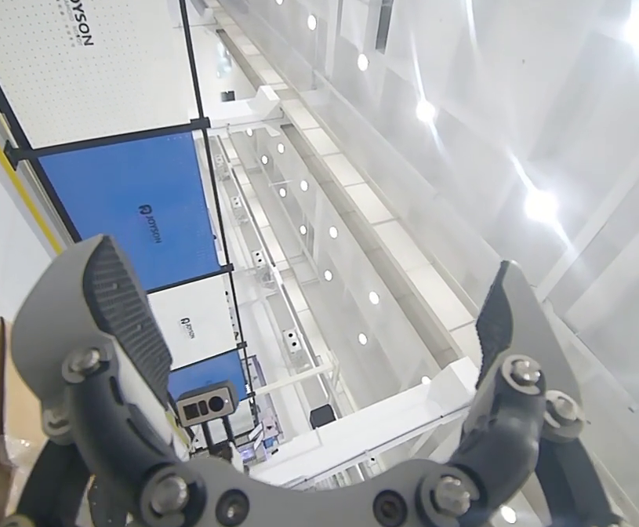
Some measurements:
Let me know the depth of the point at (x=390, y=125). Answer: 8.70 metres.
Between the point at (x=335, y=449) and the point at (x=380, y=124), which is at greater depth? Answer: The point at (x=380, y=124).
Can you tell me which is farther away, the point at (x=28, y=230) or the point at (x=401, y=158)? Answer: The point at (x=401, y=158).
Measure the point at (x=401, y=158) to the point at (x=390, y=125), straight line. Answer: 0.92 metres.
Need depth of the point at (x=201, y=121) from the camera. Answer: 2.36 metres.
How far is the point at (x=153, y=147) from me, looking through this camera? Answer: 2.35 metres.
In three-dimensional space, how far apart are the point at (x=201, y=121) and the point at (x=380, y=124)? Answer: 7.36 metres.
